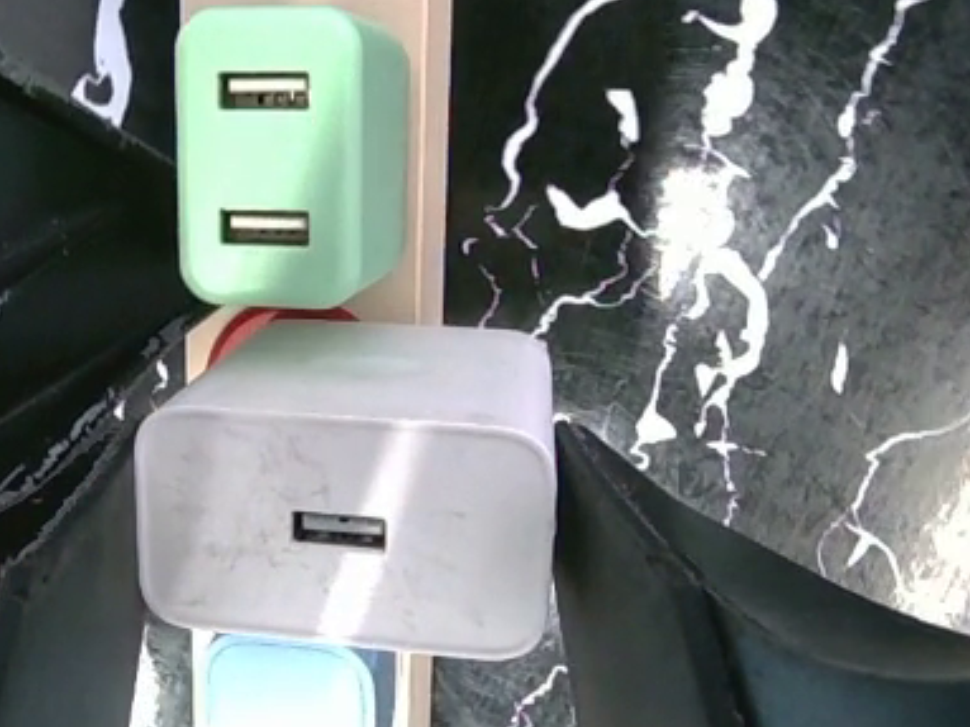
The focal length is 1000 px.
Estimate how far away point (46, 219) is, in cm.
13.7
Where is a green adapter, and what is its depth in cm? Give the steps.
Pixel: (292, 92)
Endpoints: (292, 6), (292, 307)
Apparent span = 307 − 6 = 301 px
True span ≈ 3.9 cm
Distance = focal length × true span / apparent span = 1000 × 3.9 / 301 = 13.0 cm
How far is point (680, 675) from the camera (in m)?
0.087
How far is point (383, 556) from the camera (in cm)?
12.3
